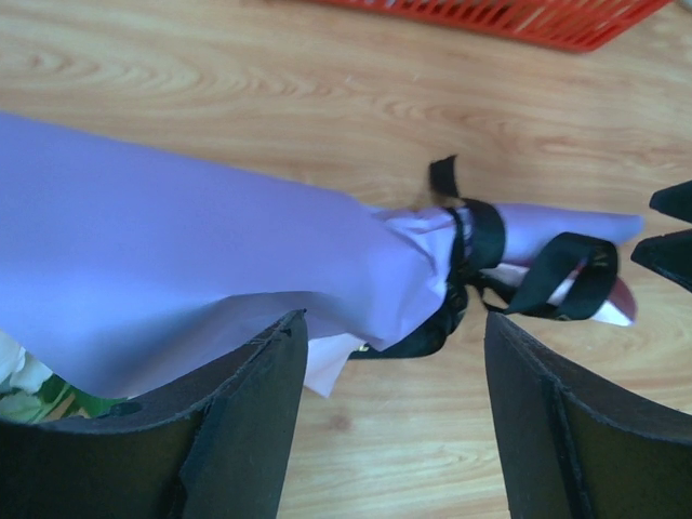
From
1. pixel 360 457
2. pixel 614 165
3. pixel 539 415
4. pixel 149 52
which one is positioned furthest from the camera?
pixel 614 165

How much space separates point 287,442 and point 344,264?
0.292ft

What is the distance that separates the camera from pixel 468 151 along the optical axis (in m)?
0.417

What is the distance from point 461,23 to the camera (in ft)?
1.395

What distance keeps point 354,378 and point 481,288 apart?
11.6cm

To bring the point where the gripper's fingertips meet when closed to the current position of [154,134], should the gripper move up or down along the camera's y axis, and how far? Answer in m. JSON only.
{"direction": "up", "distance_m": 0.108}

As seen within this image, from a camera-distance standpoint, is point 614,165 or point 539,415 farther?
point 614,165

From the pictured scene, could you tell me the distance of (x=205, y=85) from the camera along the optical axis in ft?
1.210

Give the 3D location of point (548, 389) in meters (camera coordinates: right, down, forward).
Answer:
(0.038, 0.024, 0.084)

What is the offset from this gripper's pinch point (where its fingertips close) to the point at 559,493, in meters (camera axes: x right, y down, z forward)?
(0.021, 0.022, -0.072)

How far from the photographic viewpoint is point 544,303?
0.997ft

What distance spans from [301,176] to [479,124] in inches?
7.08

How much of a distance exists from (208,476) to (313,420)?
0.275 metres

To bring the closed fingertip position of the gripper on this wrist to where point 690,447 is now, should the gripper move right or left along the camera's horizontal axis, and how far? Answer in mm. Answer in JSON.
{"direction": "right", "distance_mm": 18}

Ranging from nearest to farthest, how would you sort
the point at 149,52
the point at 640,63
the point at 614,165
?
the point at 149,52 → the point at 614,165 → the point at 640,63

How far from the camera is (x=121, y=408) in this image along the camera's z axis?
7.7cm

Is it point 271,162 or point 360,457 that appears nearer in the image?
point 360,457

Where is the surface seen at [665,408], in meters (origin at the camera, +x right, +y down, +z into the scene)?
(0.053, 0.025, 0.071)

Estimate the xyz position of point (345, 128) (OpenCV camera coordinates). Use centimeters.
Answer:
(0.1, -10.9, 39.1)

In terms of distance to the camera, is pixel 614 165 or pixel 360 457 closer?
pixel 360 457

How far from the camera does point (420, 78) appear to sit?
1.381ft

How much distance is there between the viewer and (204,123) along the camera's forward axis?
0.363 metres

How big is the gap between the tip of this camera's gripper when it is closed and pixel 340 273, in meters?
0.048

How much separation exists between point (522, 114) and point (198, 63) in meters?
0.294

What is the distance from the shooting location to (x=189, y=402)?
0.080 m

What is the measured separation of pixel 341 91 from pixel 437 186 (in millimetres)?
114

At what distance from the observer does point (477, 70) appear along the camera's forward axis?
17.32 inches
